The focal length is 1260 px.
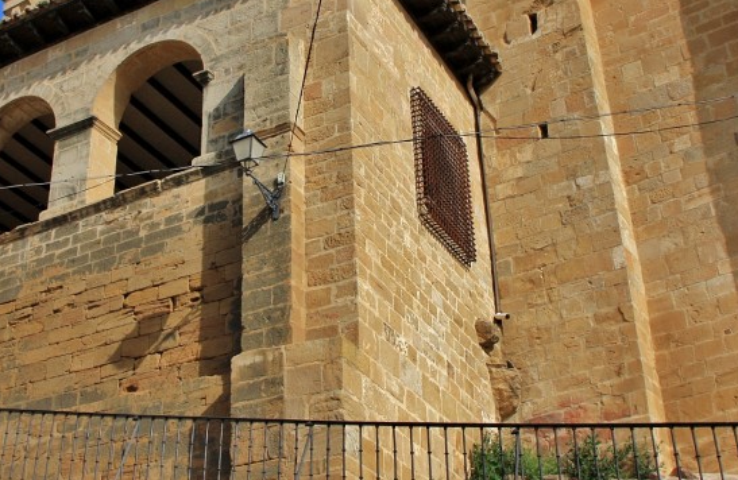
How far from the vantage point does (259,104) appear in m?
12.6

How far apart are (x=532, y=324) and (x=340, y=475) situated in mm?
4709

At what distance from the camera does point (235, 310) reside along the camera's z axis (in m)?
11.5

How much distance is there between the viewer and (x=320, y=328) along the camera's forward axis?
1107cm

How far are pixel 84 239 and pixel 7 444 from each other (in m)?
2.26

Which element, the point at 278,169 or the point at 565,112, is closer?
the point at 278,169

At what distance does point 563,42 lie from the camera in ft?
51.3

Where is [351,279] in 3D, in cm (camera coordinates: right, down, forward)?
(-16, 35, 1118)

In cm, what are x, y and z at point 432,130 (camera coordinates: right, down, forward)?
(70, -122, 1398)

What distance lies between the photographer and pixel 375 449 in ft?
33.8

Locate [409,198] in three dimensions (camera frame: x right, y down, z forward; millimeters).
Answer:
(416, -427, 13023)

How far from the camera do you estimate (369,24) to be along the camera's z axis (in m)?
13.3

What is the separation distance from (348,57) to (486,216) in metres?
3.29

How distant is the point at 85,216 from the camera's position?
1317 centimetres

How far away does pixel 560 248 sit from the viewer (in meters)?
14.3

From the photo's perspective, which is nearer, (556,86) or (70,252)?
(70,252)

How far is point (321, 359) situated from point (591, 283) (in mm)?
4436

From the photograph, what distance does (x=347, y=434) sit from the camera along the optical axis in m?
10.2

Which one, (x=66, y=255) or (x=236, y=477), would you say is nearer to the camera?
(x=236, y=477)

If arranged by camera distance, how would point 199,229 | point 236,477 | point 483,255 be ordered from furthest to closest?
1. point 483,255
2. point 199,229
3. point 236,477

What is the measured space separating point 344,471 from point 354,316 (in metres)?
1.60

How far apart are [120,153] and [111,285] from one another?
182 inches

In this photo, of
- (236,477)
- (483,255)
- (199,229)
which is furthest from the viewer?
(483,255)
